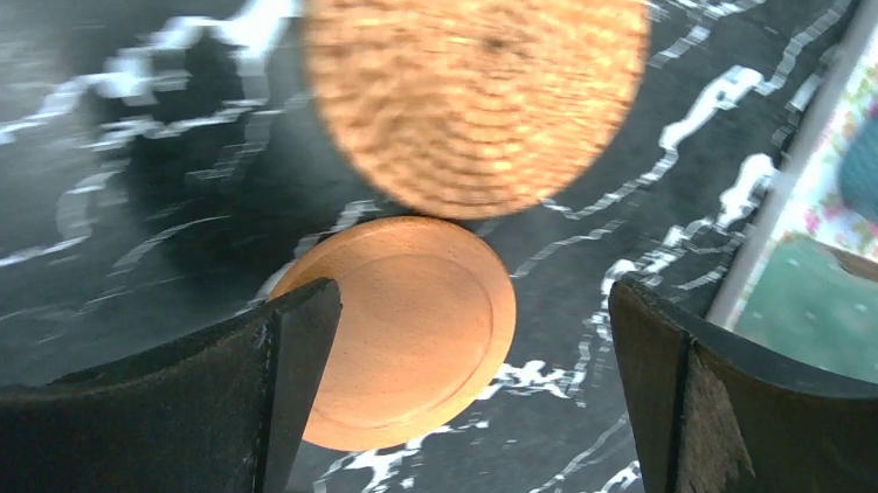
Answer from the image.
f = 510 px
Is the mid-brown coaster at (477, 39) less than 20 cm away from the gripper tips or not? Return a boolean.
true

